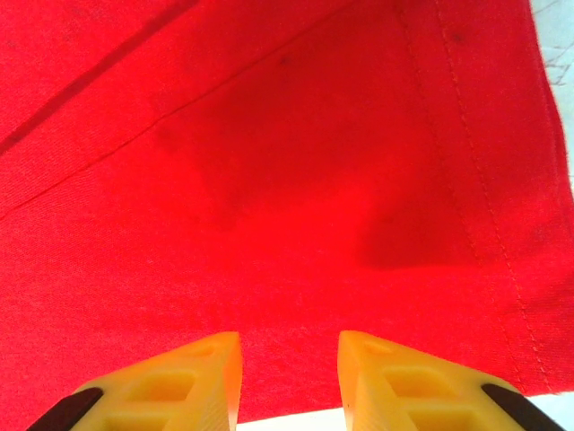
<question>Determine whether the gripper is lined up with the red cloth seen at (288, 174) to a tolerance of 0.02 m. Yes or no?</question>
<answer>no</answer>
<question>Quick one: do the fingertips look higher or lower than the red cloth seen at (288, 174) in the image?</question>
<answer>lower</answer>
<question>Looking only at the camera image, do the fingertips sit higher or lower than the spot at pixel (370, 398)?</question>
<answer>higher</answer>
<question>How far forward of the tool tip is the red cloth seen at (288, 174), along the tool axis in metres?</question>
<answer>0.023 m</answer>
